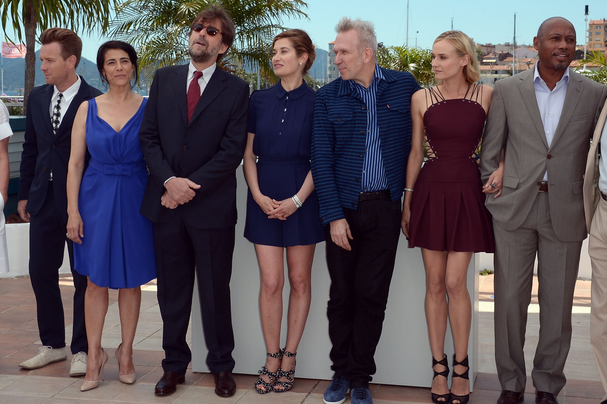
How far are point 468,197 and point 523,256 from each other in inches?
14.4

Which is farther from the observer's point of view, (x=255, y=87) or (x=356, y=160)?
(x=255, y=87)

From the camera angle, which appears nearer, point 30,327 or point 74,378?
point 74,378

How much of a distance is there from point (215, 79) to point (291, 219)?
0.78m

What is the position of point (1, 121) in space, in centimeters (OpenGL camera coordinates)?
(-165, 44, -417)

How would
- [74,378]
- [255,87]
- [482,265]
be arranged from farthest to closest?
1. [255,87]
2. [482,265]
3. [74,378]

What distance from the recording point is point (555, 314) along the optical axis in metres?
3.47

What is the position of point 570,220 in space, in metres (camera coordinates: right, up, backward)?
(1.18, -0.08, -3.34)

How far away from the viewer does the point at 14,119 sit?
787 centimetres

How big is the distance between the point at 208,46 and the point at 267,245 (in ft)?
3.31

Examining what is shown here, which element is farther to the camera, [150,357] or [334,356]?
[150,357]

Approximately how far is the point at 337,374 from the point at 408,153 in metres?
1.14

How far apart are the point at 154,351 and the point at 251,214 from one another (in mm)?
1373

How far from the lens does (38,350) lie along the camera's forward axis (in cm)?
464

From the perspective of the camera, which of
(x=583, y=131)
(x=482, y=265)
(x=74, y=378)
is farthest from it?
(x=482, y=265)

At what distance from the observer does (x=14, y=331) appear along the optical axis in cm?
505

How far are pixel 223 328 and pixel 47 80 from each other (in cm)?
161

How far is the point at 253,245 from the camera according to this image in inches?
156

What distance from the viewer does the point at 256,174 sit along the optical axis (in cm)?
371

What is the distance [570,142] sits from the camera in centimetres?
334

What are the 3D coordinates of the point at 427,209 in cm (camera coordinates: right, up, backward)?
(57, -4, -346)

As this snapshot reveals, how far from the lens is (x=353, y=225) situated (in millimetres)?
3553

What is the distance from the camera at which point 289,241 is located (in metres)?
3.67
